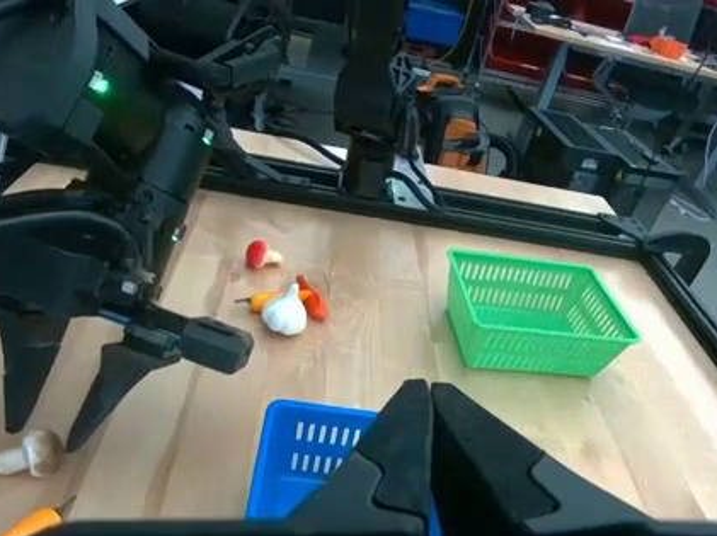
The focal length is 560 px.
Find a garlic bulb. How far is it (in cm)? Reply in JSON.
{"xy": [283, 312], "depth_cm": 44.6}
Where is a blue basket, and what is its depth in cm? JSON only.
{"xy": [314, 433], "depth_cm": 33.8}
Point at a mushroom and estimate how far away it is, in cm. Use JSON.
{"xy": [38, 456], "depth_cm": 30.8}
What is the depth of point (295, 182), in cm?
62.8
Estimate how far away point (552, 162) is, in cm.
216.9
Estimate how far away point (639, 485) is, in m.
0.412
